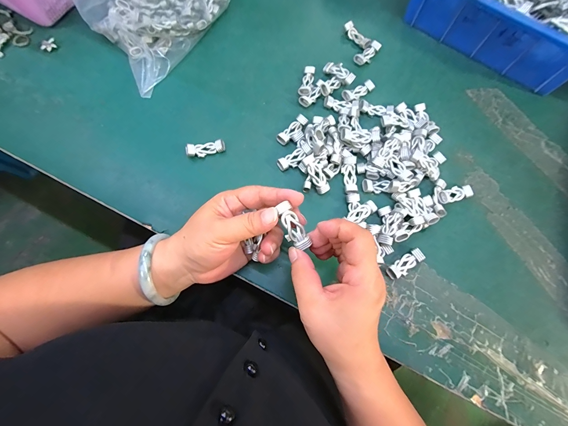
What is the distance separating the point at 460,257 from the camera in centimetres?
30.6

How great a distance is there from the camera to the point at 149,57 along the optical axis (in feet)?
1.172

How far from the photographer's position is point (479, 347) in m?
0.279

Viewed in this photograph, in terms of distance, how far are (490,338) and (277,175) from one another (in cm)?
28.4

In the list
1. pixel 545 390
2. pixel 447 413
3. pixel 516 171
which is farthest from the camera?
pixel 447 413

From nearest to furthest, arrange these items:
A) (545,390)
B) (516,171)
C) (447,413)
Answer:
1. (545,390)
2. (516,171)
3. (447,413)

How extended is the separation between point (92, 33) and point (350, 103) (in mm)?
359

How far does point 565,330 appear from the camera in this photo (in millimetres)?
285

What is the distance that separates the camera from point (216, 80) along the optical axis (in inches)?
14.41

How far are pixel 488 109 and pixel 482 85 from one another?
0.038 metres

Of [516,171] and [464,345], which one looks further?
[516,171]

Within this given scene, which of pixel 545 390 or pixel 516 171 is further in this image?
pixel 516 171

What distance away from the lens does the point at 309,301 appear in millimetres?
214

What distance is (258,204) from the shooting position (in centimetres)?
25.0

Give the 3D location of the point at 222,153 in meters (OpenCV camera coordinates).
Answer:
(-0.075, -0.072, 0.336)

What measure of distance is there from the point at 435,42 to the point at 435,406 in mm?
1040

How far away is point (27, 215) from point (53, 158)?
967 mm

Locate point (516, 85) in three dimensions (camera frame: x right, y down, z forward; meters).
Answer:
(0.315, -0.172, 0.373)

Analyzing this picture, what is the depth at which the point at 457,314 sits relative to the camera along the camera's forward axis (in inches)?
11.32

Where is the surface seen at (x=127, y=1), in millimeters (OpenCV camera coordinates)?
(-203, -274, 356)

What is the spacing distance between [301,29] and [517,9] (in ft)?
0.838

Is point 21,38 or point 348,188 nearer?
point 348,188

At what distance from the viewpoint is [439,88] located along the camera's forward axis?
1.212 feet
